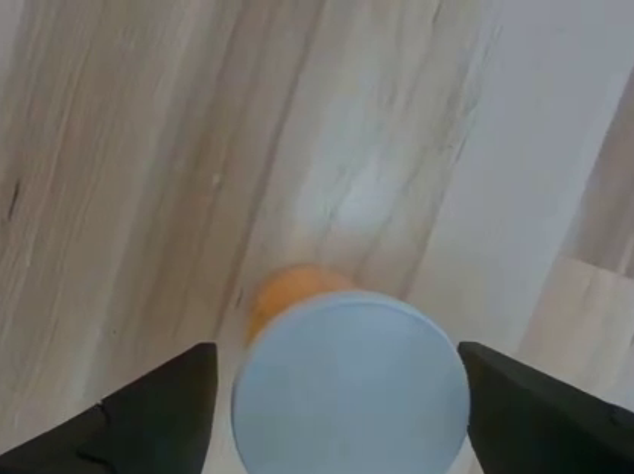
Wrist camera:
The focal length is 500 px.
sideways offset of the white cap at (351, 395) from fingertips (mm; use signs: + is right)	+1
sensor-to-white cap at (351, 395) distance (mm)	91
